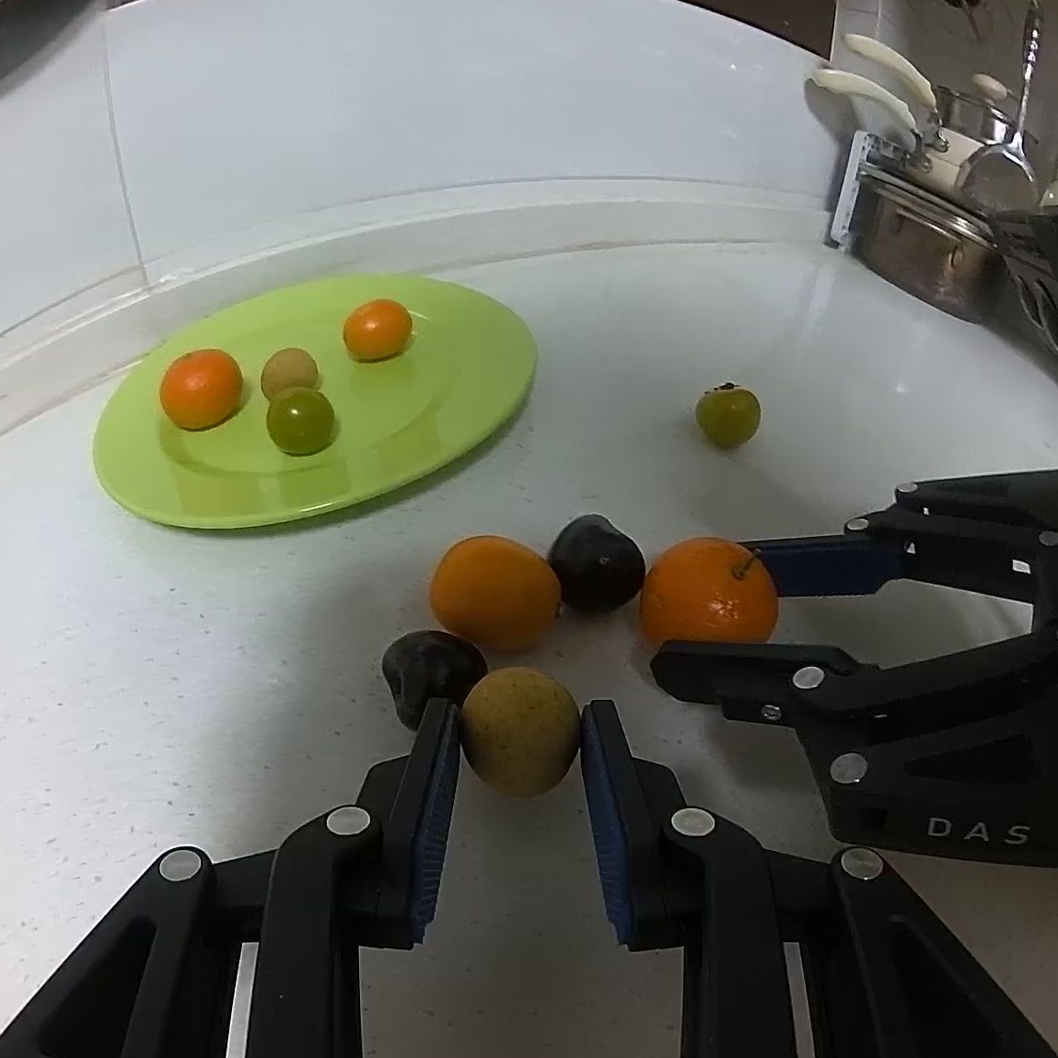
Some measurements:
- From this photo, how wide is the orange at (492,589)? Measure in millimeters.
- Approximately 36 millimeters
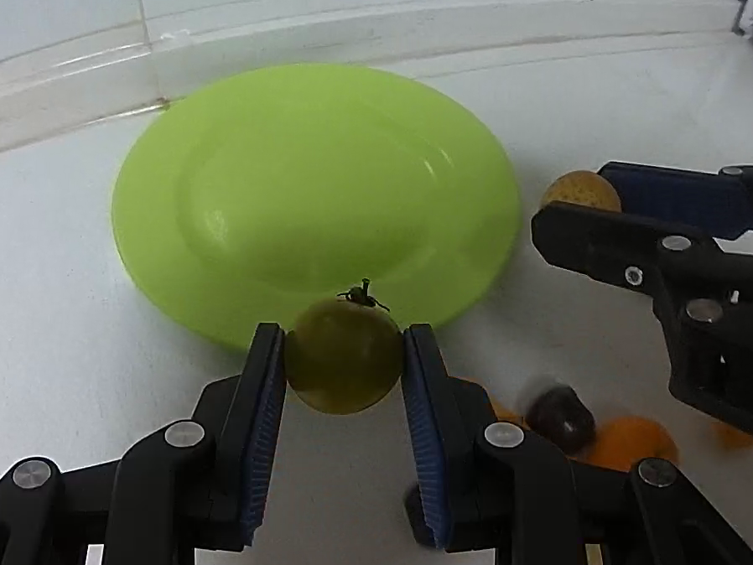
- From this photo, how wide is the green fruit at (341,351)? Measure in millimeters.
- Approximately 28 millimeters
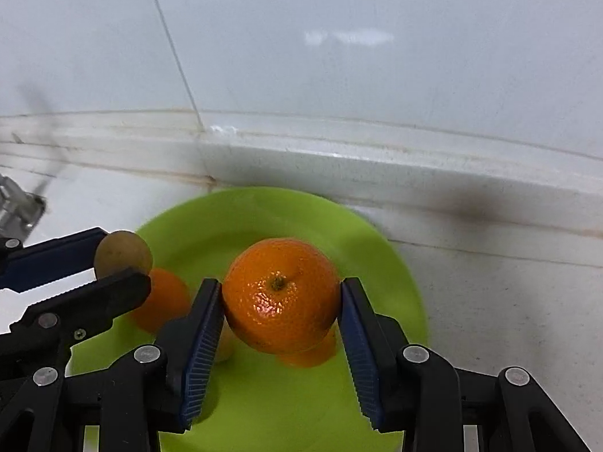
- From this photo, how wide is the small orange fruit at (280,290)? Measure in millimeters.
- Approximately 38 millimeters
